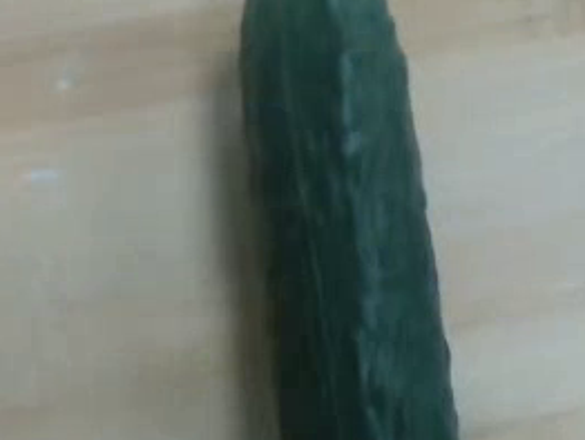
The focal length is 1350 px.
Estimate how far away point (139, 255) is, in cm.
32.7
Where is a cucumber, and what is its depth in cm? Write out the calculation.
Position in the image: (360, 351)
Edges: (280, 405), (448, 381)
Size in the image = √((448 − 280)² + (405 − 381)²) = 170 px
Real size ≈ 3.6 cm
Distance = focal length × real size ÷ size in the image = 1350 × 3.6 ÷ 170 = 28.6 cm
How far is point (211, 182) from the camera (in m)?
0.332
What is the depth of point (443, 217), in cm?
33.1
